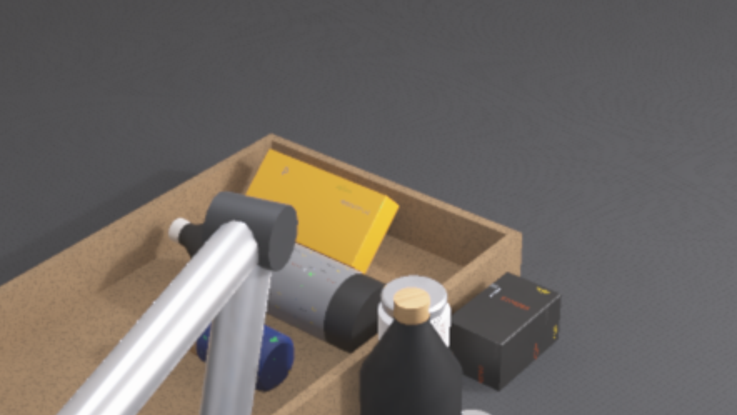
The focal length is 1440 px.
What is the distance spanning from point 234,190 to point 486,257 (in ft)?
1.264

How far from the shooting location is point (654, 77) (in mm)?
2215

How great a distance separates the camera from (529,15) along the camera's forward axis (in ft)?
7.926

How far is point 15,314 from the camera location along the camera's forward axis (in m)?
1.634

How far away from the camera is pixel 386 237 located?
5.999 feet

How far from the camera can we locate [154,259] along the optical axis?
1792 mm

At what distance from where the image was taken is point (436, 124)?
2.091 m

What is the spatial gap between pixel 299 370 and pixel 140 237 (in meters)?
0.293

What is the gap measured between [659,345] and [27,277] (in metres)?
0.720

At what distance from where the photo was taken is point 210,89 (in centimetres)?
219.2

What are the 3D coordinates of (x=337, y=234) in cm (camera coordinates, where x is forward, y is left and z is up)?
(175.2, 3.7, -3.2)

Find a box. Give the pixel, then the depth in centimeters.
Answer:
(325,209), 177.1 centimeters

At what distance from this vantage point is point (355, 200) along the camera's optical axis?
5.761 ft

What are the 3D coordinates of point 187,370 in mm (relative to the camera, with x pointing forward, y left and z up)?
(1602, 200, -181)
